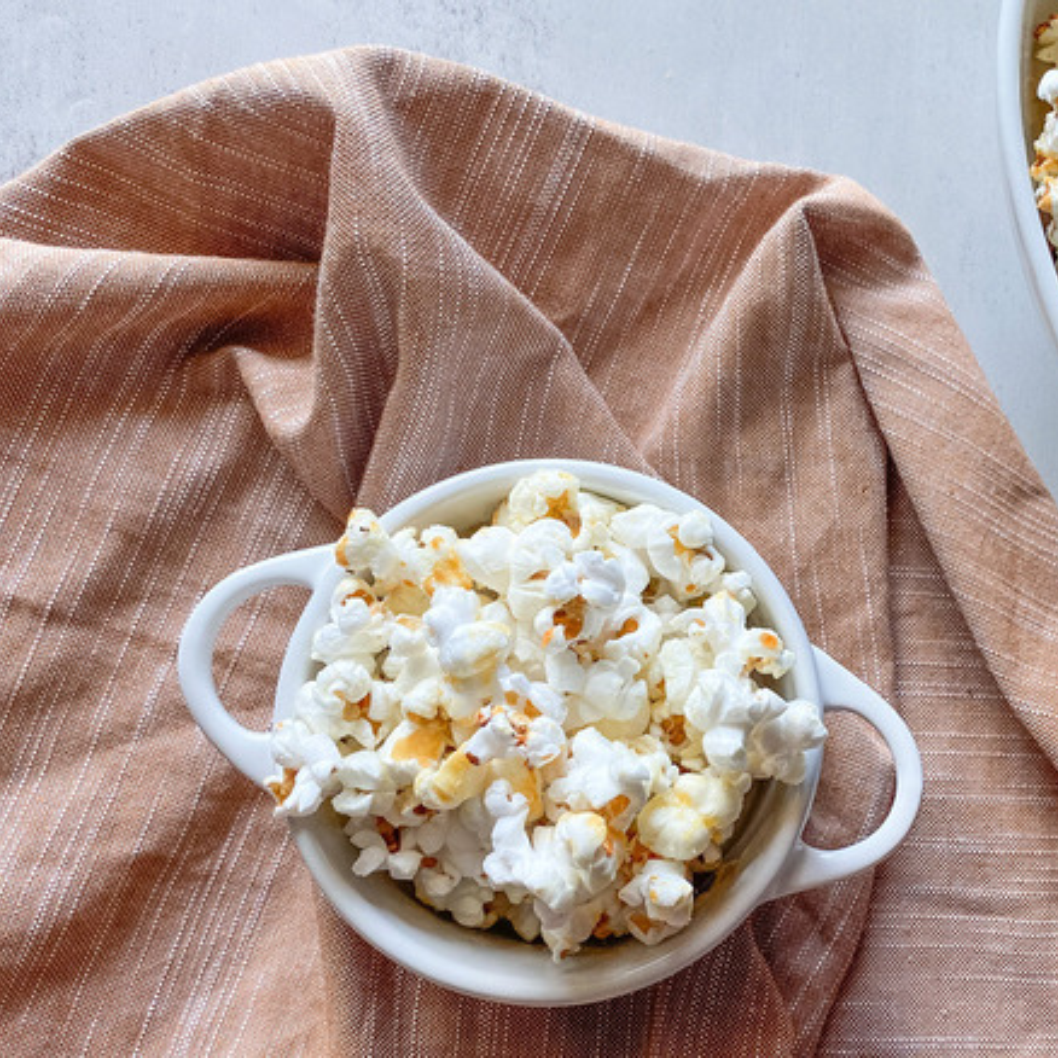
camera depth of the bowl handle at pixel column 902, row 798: 49.2 cm.
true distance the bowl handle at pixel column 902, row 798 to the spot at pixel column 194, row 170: 24.6 cm.
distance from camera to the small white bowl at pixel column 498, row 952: 48.9 cm.
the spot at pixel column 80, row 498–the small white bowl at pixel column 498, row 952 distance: 16.8 cm.
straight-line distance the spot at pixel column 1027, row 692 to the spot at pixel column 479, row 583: 15.7 cm.
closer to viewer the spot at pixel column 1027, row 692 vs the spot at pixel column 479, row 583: The spot at pixel column 479, row 583.
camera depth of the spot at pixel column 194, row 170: 55.5 cm.
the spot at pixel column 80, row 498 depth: 55.1 cm.
